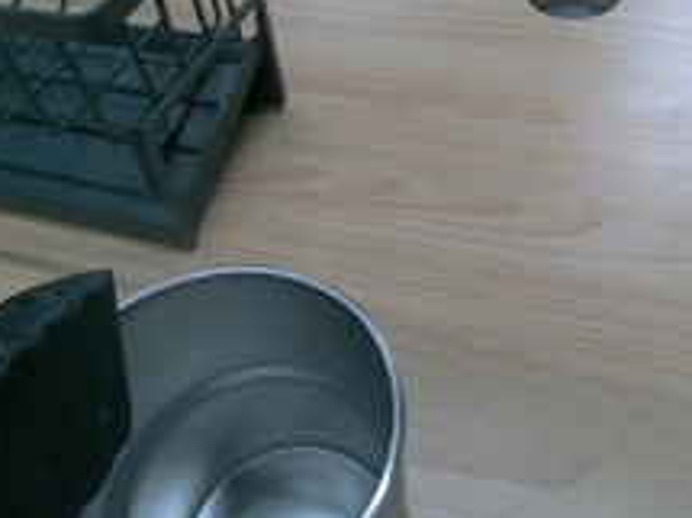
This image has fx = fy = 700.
So how far away from us is the point at [85, 490] in this picture, in centimeters? A rough figure will do.
8

Report the point-to-point distance between the point at [56, 509] and the point at [307, 329]. In centimeters, please. A rough figure will do.
10

For this image, determine the depth of the point at [56, 509]. In centimeters, please. A rough figure will do.
8

Compute the depth of the point at [262, 474] in camera coordinates. In centimeters, please. A rough figure will do.
21

the camera and the point at [574, 423] more than 10 centimetres apart? Answer yes or no.
Yes

The point at [307, 329] is less than 40 centimetres from camera, true? Answer yes or no.
Yes

Depth reading at the point at [323, 464], in centimeters? A rough figure will do.
21

need distance the point at [85, 490] to the point at [574, 423]
In centimeters, please. A rough figure will do.
17

